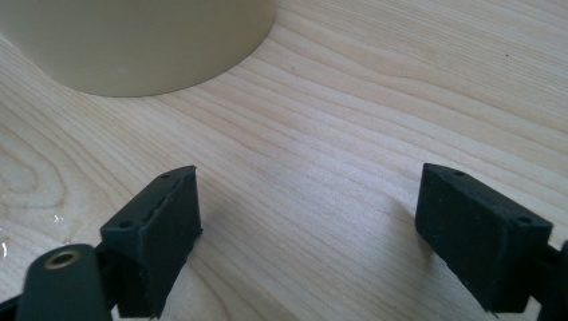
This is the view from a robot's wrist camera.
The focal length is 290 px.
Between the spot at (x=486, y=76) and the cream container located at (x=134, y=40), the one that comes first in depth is the cream container located at (x=134, y=40).
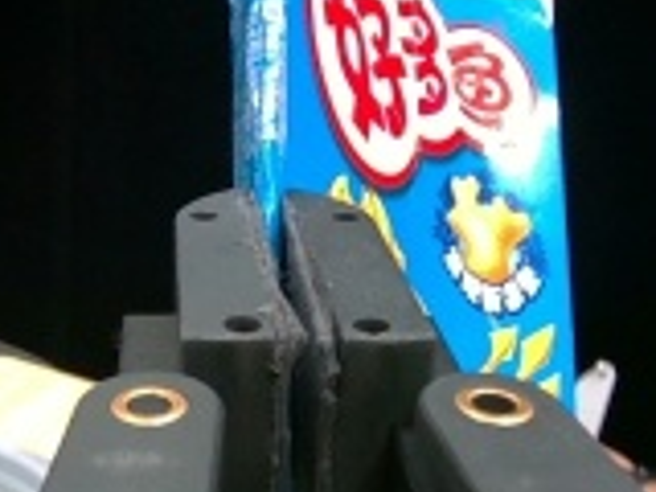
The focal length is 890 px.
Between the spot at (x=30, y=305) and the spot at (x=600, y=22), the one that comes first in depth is the spot at (x=600, y=22).
